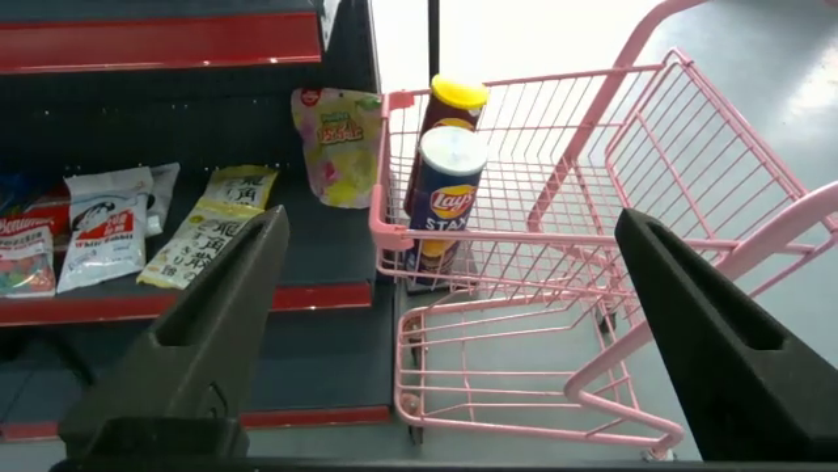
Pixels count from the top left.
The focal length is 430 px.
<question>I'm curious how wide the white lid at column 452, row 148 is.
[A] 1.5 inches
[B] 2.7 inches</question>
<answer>[B]</answer>
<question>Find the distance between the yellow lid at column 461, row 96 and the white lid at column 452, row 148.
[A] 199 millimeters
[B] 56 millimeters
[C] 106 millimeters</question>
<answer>[C]</answer>
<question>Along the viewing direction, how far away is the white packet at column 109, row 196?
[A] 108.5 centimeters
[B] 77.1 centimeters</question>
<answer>[B]</answer>
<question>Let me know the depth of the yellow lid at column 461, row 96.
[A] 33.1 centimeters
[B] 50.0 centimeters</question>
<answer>[B]</answer>
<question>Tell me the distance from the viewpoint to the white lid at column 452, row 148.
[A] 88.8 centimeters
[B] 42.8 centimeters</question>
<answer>[B]</answer>
